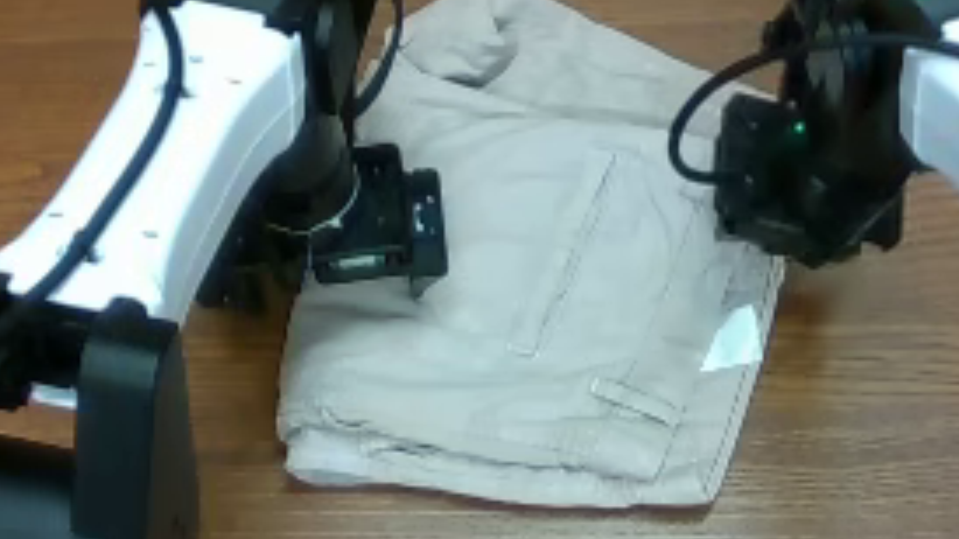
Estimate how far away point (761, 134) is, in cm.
83.1
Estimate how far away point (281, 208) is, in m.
0.78
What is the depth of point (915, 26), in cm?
64.4
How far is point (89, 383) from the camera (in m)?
0.51
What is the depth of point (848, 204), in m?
0.81
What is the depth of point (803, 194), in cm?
80.7
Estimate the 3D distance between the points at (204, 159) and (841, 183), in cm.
33.7
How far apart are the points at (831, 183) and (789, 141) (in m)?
0.03
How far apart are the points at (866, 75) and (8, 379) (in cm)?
36.6
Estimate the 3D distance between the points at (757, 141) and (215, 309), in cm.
29.7
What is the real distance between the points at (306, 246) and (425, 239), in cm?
6.6
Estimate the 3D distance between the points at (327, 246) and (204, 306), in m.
0.08
